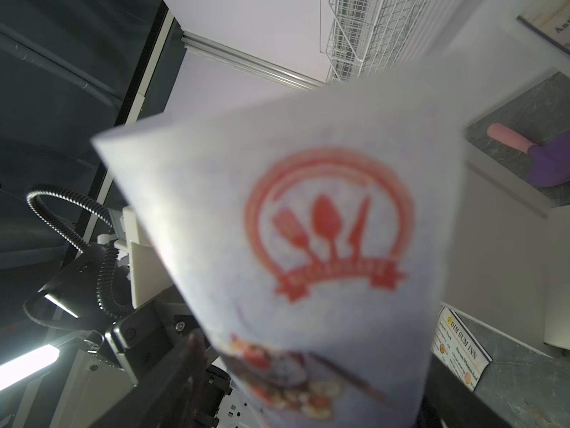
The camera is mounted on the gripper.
Operator: In the approach direction, what's the distance between the fingertips and the DIM SUM INN menu at (457, 348)?
[a] 0.10m [b] 0.20m
Robot: [b]
Operator: In this wrist-cam shot, should you move up or down to point straight at the DIM SUM INN menu at (457, 348)?
[a] down [b] up
Robot: [a]
Operator: Which way is the DIM SUM INN menu at (457, 348) from the gripper, left or right?
[a] left [b] right
Robot: [b]
